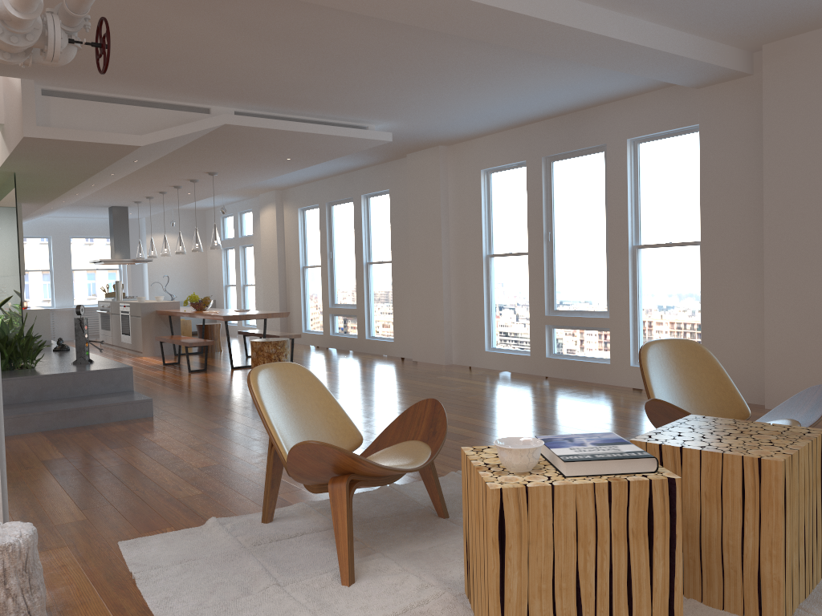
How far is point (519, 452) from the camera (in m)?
2.11
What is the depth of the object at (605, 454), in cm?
221.6
